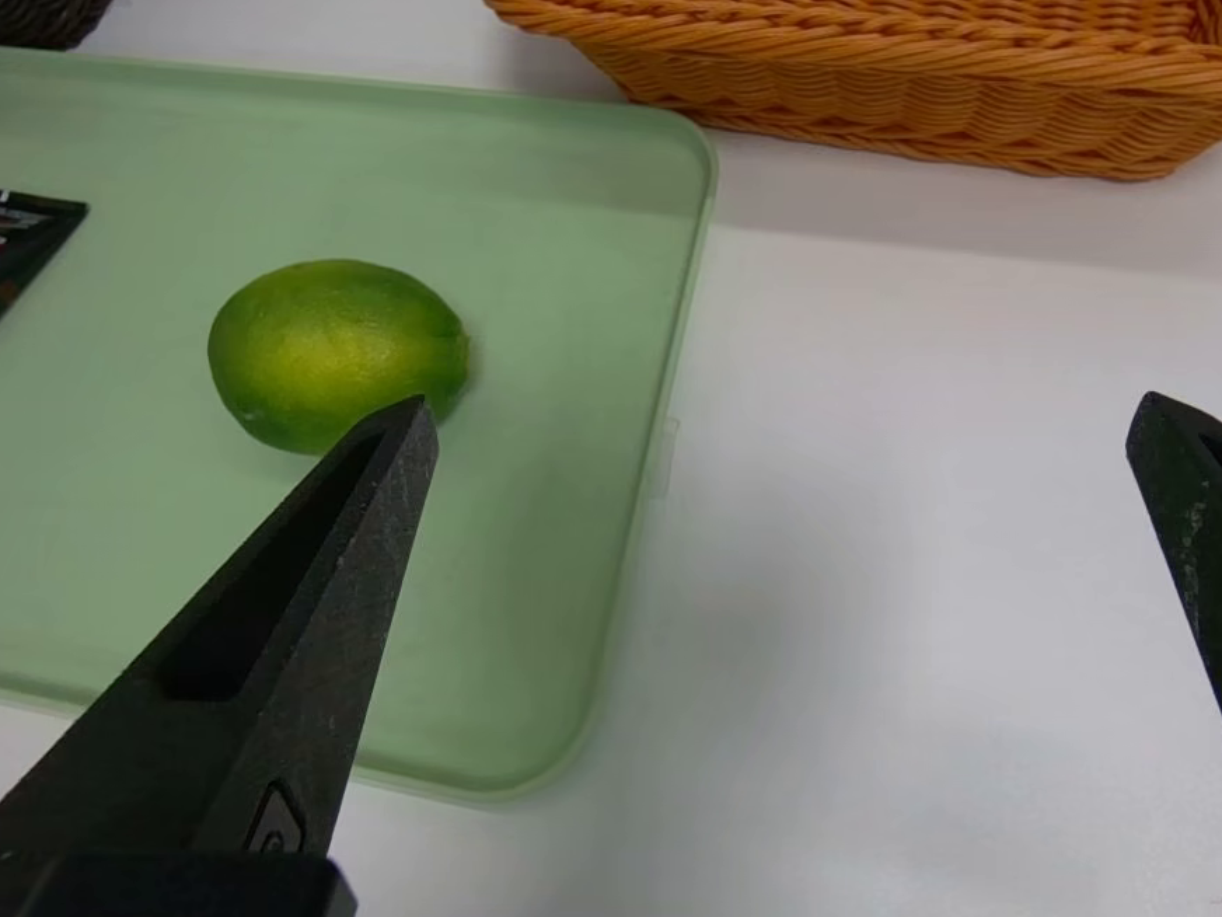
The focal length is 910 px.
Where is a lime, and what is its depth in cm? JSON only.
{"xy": [335, 335], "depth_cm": 28.0}
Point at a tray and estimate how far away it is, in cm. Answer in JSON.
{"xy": [4, 550], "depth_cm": 33.0}
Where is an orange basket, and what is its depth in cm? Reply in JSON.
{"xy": [1039, 62], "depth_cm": 26.9}
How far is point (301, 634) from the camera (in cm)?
7.8
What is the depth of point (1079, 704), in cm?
28.1
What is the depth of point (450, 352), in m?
0.299
